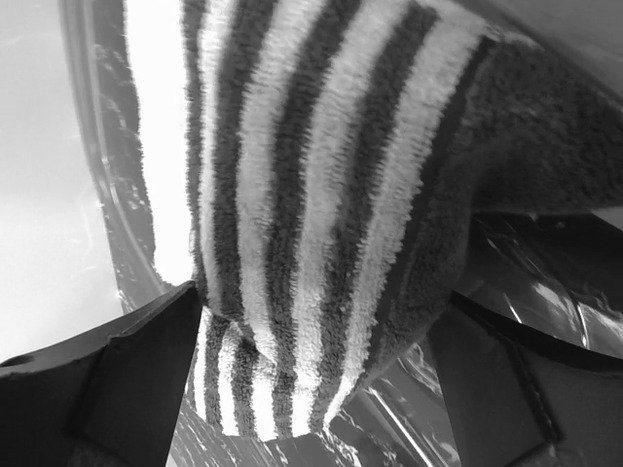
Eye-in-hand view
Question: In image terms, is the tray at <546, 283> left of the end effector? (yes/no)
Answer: No

